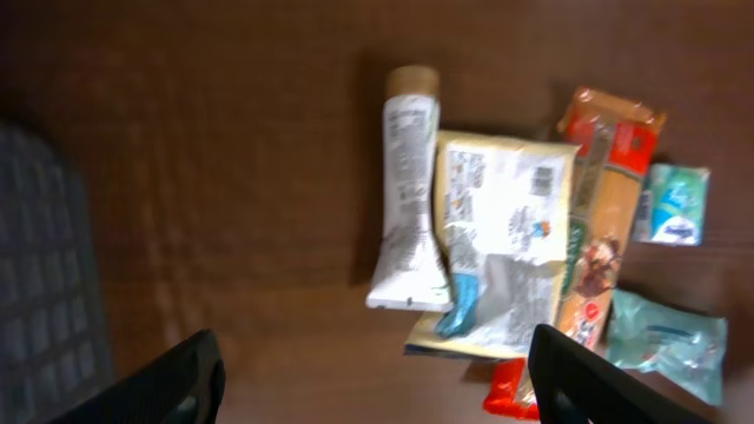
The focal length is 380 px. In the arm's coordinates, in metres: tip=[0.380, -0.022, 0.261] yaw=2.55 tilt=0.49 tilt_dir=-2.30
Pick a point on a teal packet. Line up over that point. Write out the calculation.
Teal packet: pixel (666, 340)
Spot straight below the gripper: (356, 257)
Error right in the image ≈ 0.286 m
Error up in the image ≈ -0.073 m
Image right, in the arm's axes = (cos(yaw), sin(yaw)) = (cos(2.55), sin(2.55)) = (-0.830, 0.558)
Image up, in the arm's axes = (-sin(yaw), cos(yaw)) = (-0.558, -0.830)
Move = error right × image right + error up × image up = 0.286 × (-0.830, 0.558) + (-0.073) × (-0.558, -0.830) = (-0.197, 0.220) m
New position = tip + move = (0.380, -0.022) + (-0.197, 0.220) = (0.183, 0.198) m
Distance to move = √((-0.197)² + 0.220²) = 0.295 m
Already lined up (within 0.02 m)? 0.295 ≥ 0.02, so no
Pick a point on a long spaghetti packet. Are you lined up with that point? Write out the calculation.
Long spaghetti packet: pixel (608, 124)
Spot straight below the gripper: (356, 257)
Error right in the image ≈ 0.232 m
Error up in the image ≈ 0.127 m
Image right, in the arm's axes = (cos(yaw), sin(yaw)) = (cos(2.55), sin(2.55)) = (-0.830, 0.558)
Image up, in the arm's axes = (-sin(yaw), cos(yaw)) = (-0.558, -0.830)
Move = error right × image right + error up × image up = 0.232 × (-0.830, 0.558) + 0.127 × (-0.558, -0.830) = (-0.263, 0.024) m
New position = tip + move = (0.380, -0.022) + (-0.263, 0.024) = (0.117, 0.002) m
Distance to move = √((-0.263)² + 0.024²) = 0.264 m
Lined up (within 0.02 m)? 0.264 ≥ 0.02, so no
